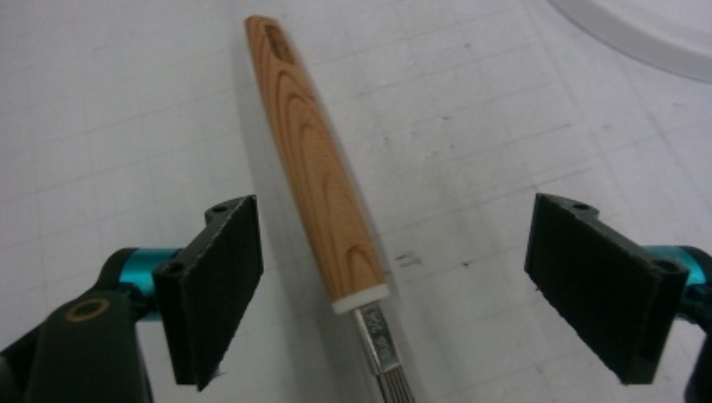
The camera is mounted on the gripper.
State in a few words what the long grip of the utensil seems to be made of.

Brown wood, with visible grain

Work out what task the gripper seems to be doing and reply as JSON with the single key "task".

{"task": "picking up a utensil"}

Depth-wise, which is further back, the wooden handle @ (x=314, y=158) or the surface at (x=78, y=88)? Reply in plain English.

The more distant is the surface at (x=78, y=88).

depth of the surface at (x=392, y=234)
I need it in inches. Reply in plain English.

Around 5.3 in.

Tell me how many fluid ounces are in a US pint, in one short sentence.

A US pint holds 16 US fluid ounces.

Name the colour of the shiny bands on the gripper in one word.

Teal

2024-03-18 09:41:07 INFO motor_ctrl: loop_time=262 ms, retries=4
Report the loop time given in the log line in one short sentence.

The loop time is 262 ms.

